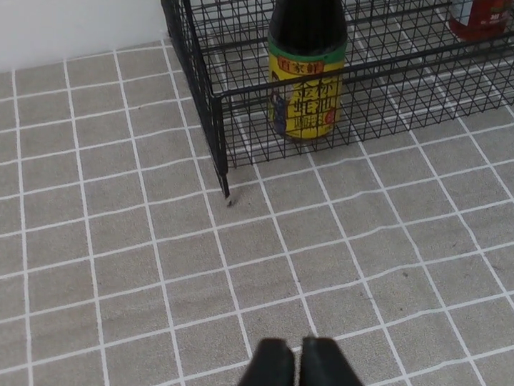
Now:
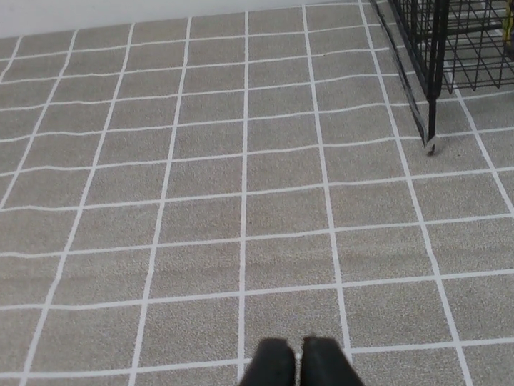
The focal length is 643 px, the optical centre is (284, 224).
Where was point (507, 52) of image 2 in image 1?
[273, 127]
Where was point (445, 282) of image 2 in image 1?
[243, 315]
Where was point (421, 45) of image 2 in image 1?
[210, 120]
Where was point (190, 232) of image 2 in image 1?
[54, 299]
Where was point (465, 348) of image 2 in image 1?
hidden
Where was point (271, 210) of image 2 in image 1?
[115, 270]
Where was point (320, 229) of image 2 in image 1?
[154, 282]
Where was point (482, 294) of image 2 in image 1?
[266, 321]
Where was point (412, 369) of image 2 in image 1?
[223, 385]
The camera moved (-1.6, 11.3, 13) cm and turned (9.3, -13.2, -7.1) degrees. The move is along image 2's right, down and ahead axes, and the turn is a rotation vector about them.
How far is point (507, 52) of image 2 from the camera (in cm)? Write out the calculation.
Match in image 1: (273, 127)
Lens distortion: small
Corrected for the turn = (273, 127) rotated by (-9.3, 13.2, 7.1) degrees = (428, 240)
Disparity in y = 240 - 52 = 188 px
Pixels from centre = 240 - 224 = 16 px
Depth = (focal length * move down - pixels from centre * move ahead) / disparity = (643 * 11.3 - 16 * 13) / 188 = (7265.9 - 208) / 188 = 7057.9 / 188 = 37.5 cm
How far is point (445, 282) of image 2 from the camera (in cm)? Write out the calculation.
Match in image 1: (243, 315)
Lens distortion: small
Corrected for the turn = (243, 315) rotated by (-9.3, 13.2, 7.1) degrees = (375, 430)
Disparity in y = 430 - 282 = 148 px
Pixels from centre = 430 - 224 = 206 px
Depth = (focal length * move down - pixels from centre * move ahead) / disparity = (643 * 11.3 - 206 * 13) / 148 = (7265.9 - 2678) / 148 = 4587.9 / 148 = 31.0 cm
